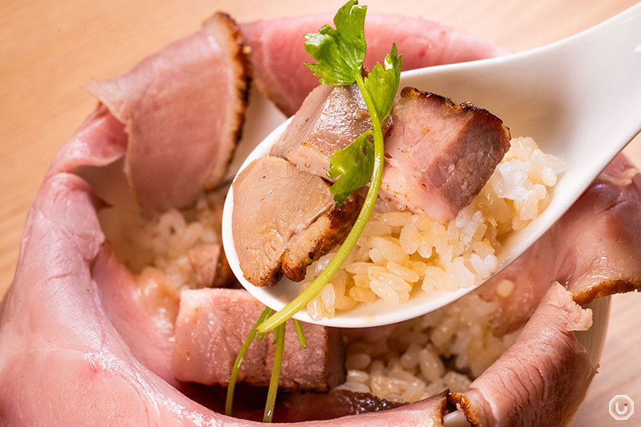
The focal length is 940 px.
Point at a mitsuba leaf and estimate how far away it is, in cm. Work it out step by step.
Location: (385, 82)
Endpoints: (379, 118), (393, 43)
Size in pixels = √((393 − 379)² + (118 − 43)²) = 76 px
Real size ≈ 1.5 cm
Depth = focal length × real size / size in pixels = 940 × 1.5 / 76 = 18.6 cm
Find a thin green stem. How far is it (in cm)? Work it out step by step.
Location: (349, 238)
Endpoints: (265, 332), (373, 103)
Size in pixels = √((373 − 265)² + (332 − 103)²) = 253 px
Real size ≈ 4.7 cm
Depth = focal length × real size / size in pixels = 940 × 4.7 / 253 = 17.5 cm
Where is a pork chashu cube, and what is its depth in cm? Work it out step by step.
Location: (227, 335)
Endpoints: (175, 327), (344, 368)
Size in pixels = √((344 − 175)² + (368 − 327)²) = 174 px
Real size ≈ 4.1 cm
Depth = focal length × real size / size in pixels = 940 × 4.1 / 174 = 22.1 cm
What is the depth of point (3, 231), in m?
0.256
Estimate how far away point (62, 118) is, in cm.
26.5
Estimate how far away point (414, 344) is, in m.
0.235
